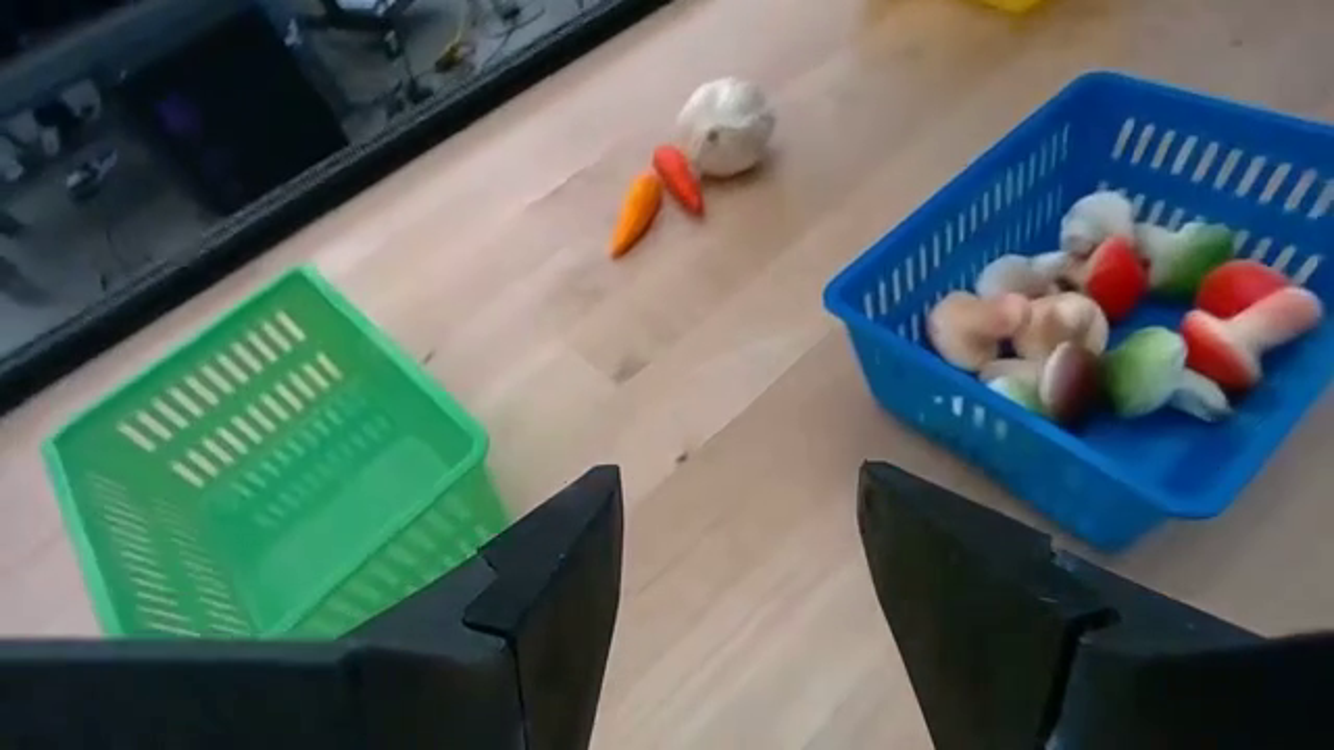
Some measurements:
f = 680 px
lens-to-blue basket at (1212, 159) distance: 23.1 cm
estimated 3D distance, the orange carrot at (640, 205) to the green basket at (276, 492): 20.9 cm
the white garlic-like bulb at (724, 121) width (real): 4.6 cm
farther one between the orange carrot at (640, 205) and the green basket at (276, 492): the orange carrot
